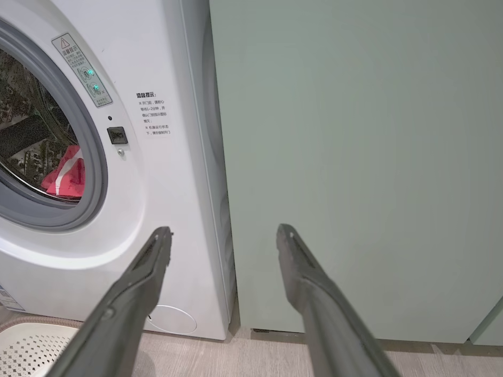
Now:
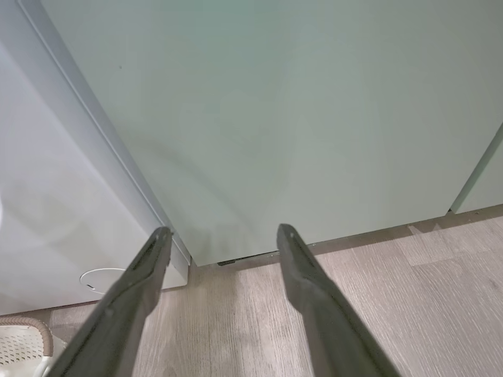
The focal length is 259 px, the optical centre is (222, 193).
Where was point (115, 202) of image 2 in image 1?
[207, 262]
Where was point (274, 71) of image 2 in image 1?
[345, 214]
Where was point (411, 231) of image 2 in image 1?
[433, 350]
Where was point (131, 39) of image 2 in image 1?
[266, 180]
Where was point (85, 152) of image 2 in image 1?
[206, 227]
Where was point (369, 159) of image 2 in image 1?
[401, 282]
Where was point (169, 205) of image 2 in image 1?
[242, 274]
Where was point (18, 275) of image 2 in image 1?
[104, 291]
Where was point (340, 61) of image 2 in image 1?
[390, 218]
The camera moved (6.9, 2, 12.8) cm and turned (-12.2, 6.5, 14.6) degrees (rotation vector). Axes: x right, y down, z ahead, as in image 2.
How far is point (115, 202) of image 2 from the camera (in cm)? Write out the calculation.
Match in image 1: (207, 262)
Lens distortion: small
With the camera's turn undone = (207, 262) rotated by (12.2, -6.5, -14.6) degrees = (189, 211)
Shift in x = 189 - 115 = 74 px
Pixels from centre = 189 - 222 = -33 px
Depth = (focal length * move right - pixels from centre * move ahead) / shift = (259 * 6.9 - (-33) * 12.8) / 74 = (1787.1 - (-422.4)) / 74 = 2209.5 / 74 = 29.9 cm
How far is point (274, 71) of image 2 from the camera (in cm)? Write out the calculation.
Match in image 1: (345, 214)
Lens distortion: small
With the camera's turn undone = (345, 214) rotated by (12.2, -6.5, -14.6) degrees = (307, 132)
Shift in y = 132 - 71 = 61 px
Pixels from centre = 132 - 193 = -61 px
Depth = (focal length * move down - pixels from centre * move ahead) / shift = (259 * 2 - (-61) * 12.8) / 61 = (518 - (-780.8)) / 61 = 1298.8 / 61 = 21.3 cm
